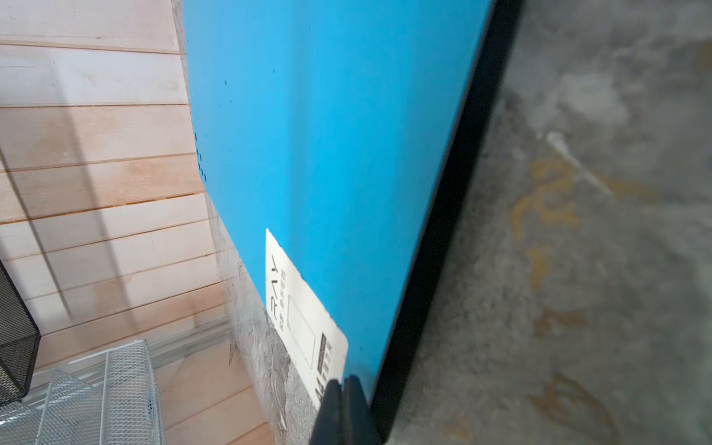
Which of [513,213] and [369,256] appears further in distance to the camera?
[369,256]

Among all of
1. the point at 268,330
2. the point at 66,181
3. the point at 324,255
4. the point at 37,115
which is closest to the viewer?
the point at 324,255

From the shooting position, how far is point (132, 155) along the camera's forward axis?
0.436 m

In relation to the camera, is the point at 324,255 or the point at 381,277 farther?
the point at 324,255

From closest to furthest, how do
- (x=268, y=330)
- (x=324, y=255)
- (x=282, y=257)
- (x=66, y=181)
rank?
(x=324, y=255)
(x=282, y=257)
(x=268, y=330)
(x=66, y=181)

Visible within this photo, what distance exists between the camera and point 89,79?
379mm

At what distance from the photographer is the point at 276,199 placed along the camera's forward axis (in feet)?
0.451

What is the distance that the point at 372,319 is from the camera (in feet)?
0.299

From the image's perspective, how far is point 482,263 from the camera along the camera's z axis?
0.252ft

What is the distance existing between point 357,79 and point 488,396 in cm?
8.8

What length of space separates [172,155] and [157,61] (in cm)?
12.6

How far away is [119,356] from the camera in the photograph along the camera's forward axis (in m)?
0.427

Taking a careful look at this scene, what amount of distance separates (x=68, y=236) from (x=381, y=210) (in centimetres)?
56.7

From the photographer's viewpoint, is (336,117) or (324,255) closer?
(336,117)

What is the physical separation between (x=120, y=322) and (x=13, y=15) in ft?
1.451

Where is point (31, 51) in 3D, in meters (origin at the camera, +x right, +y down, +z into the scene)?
(-0.393, -0.194, 0.343)

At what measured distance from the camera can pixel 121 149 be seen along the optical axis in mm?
427

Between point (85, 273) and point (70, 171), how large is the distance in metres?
0.160

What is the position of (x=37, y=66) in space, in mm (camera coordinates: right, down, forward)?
(-393, -181, 350)

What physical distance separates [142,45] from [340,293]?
1.569 ft

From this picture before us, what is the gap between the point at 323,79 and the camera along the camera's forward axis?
0.294ft

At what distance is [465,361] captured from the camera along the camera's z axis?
0.291ft

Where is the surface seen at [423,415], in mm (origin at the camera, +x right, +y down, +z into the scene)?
(25, 67, 111)
